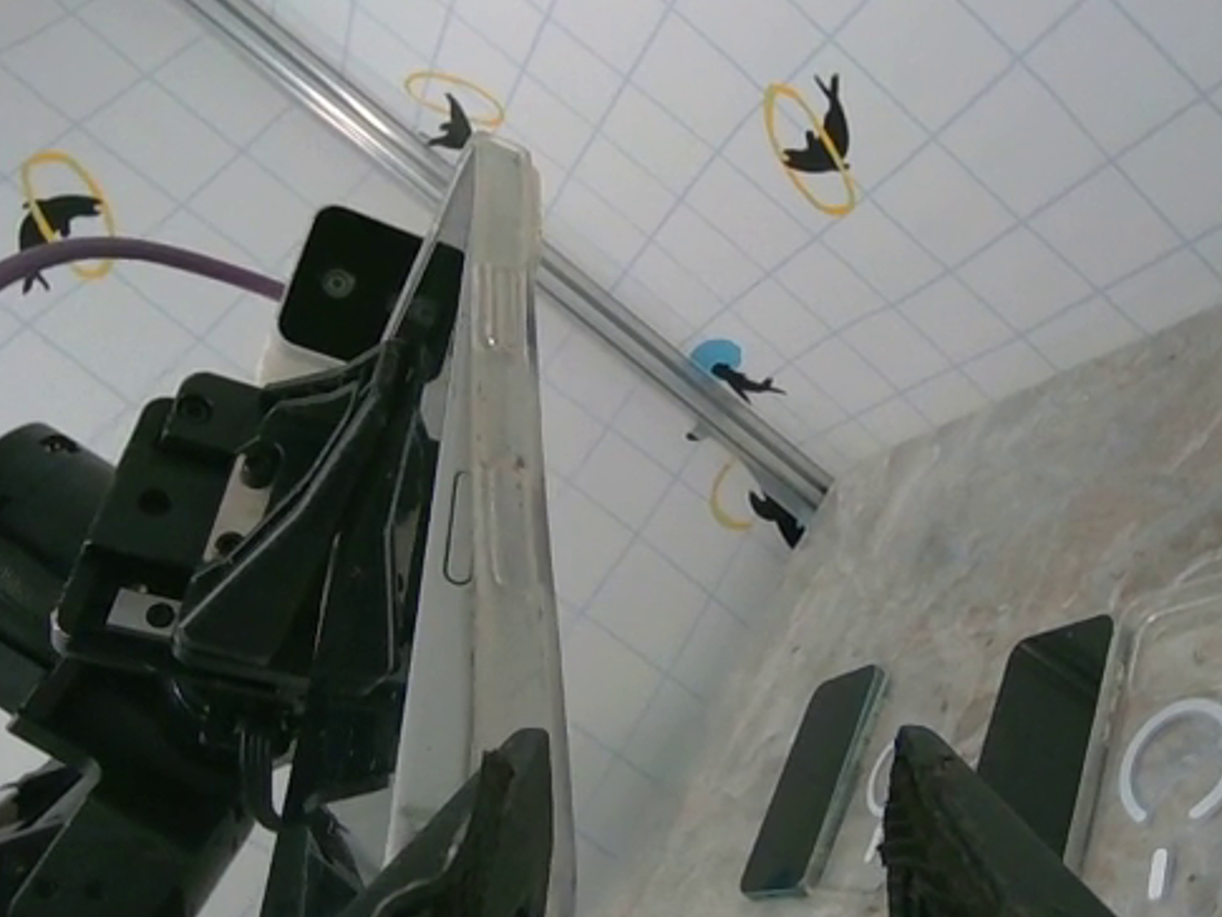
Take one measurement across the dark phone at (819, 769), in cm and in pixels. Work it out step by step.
True size ≈ 14.7 cm
Opposite edges: (773, 894), (858, 668)
Apparent size = √((858 - 773)² + (894 - 668)²) = 241 px
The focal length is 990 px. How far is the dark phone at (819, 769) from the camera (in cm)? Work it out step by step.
Depth = focal length · true size / apparent size = 990 · 14.7 / 241 = 60.4 cm
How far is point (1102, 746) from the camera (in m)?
0.41
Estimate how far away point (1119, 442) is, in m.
0.57
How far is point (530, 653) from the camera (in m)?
0.13
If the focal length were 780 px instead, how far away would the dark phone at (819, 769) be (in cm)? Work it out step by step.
Depth = focal length · true size / apparent size = 780 · 14.7 / 241 = 47.6 cm
